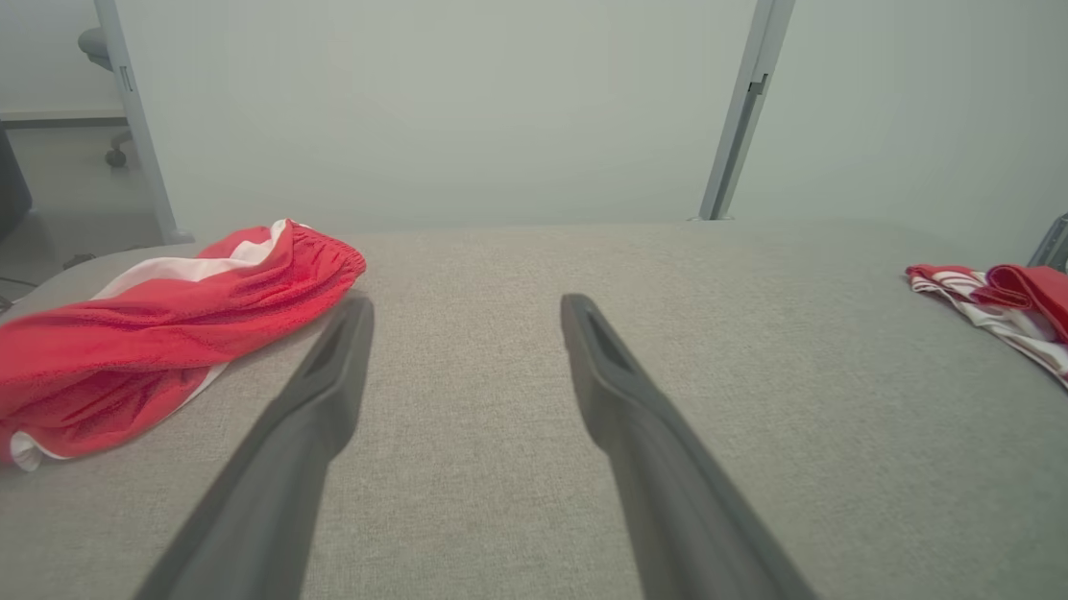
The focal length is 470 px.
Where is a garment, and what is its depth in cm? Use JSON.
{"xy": [80, 372], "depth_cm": 23.8}
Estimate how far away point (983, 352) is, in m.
0.352
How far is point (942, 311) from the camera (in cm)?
40.2
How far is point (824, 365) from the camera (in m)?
0.330
